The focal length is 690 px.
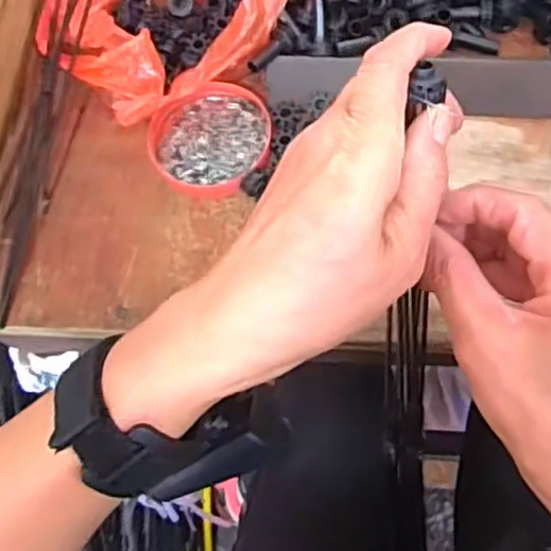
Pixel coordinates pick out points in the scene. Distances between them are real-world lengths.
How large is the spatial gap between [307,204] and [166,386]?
8.2 cm

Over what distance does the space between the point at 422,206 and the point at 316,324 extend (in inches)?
2.24

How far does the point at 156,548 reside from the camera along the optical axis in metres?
1.036

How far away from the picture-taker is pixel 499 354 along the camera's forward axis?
0.265 m

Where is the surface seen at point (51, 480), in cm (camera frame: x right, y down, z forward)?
(-8.3, 7.6, 26.7)

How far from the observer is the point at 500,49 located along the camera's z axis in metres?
0.481

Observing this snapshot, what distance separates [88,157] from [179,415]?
11.05 inches

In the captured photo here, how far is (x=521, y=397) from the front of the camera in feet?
0.860

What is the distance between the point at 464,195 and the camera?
10.95 inches

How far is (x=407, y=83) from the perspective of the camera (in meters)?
0.247

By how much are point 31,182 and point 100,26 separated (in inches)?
4.58

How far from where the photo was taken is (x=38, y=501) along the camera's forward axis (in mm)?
266

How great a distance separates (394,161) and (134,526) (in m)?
0.909

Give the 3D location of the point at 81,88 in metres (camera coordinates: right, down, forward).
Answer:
(-0.137, -0.134, 0.494)

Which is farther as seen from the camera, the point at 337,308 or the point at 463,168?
the point at 463,168

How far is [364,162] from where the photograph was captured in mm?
232

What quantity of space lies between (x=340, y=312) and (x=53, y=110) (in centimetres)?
33.1

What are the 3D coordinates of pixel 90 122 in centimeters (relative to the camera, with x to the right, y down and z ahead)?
(-12.9, -10.9, 49.1)

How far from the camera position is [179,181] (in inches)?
18.00
